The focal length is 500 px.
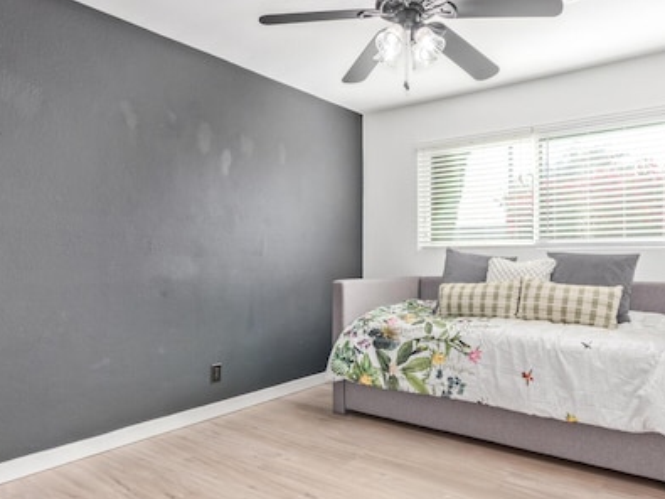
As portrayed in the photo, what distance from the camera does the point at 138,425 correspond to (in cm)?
273

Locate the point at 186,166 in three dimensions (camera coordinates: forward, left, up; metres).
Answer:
(3.02, 0.87, 0.49)

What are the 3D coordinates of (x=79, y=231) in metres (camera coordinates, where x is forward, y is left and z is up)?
(2.53, 1.25, 0.08)

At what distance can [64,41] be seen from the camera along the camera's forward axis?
2500mm

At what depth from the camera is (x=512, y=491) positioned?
1.98 m

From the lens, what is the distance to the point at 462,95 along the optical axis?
3783 mm

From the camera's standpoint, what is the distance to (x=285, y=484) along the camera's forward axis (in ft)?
6.76

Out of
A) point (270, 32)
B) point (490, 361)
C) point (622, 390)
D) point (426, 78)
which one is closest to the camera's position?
point (622, 390)

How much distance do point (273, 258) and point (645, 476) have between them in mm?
2484

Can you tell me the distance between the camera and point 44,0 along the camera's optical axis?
2.43 metres

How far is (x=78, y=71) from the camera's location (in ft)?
8.35

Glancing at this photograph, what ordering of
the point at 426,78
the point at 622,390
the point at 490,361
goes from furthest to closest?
the point at 426,78, the point at 490,361, the point at 622,390

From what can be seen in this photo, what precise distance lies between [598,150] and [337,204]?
194 centimetres

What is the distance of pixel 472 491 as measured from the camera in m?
1.98

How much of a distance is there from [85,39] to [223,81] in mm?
858

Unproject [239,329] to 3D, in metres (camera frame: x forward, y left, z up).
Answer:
(3.30, 0.61, -0.53)

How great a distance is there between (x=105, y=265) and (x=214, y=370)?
0.95 m

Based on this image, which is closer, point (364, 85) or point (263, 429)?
point (263, 429)

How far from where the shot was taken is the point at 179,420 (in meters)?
2.84

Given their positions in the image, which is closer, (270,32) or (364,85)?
(270,32)

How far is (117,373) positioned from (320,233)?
1.83 meters

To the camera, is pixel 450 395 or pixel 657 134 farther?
pixel 657 134

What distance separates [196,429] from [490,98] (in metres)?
2.99
